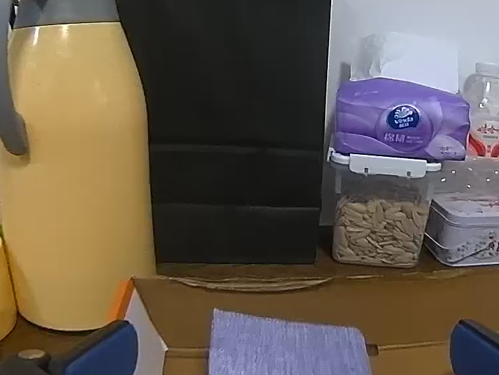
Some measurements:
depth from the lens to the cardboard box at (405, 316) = 38.0 cm.
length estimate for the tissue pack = 13.5 cm.
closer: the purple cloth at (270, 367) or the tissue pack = The purple cloth.
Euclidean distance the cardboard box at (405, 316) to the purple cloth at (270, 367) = 15.3 cm.
